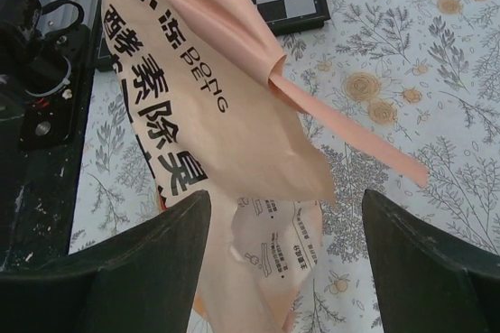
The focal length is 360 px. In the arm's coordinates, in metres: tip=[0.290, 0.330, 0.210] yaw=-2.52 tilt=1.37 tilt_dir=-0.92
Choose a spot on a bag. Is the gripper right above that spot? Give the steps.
Bag: pixel (199, 59)
Where the gripper would land: (307, 253)
Gap right in the picture ≈ -0.035 m
Gap up in the picture ≈ 0.057 m
Picture right, in the arm's axes = (cos(yaw), sin(yaw)) = (cos(-2.52), sin(-2.52)) = (-0.813, -0.582)
Picture up, in the arm's axes = (-sin(yaw), cos(yaw)) = (0.582, -0.813)
Move = gap right · picture right + gap up · picture up = -0.035 · (-0.813, -0.582) + 0.057 · (0.582, -0.813) = (0.062, -0.026) m
New position = tip + move = (0.290, 0.330) + (0.062, -0.026) = (0.352, 0.304) m
Length of the move = √(0.062² + (-0.026)²) = 0.067 m
Lined up (within 0.02 m)? 0.067 ≥ 0.02, so no
